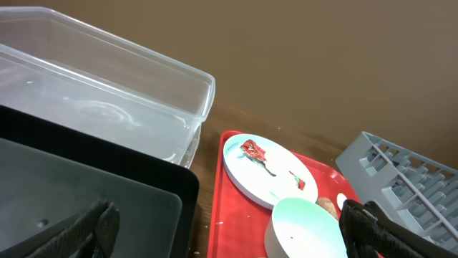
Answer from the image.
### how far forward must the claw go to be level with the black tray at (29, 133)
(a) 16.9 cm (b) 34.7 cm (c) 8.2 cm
a

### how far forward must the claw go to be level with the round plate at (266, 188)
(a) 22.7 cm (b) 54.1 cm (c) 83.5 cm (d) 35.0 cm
a

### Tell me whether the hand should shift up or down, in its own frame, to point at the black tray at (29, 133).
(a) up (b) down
b

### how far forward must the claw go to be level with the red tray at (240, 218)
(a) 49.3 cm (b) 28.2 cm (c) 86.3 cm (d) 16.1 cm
d

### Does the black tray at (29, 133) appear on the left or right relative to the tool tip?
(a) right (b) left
b

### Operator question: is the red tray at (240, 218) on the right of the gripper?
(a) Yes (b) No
a

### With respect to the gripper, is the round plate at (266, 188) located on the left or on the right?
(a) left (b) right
b

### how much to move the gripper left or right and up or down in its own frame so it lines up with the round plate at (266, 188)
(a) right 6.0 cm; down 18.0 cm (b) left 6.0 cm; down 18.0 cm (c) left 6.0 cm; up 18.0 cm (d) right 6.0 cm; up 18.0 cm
a

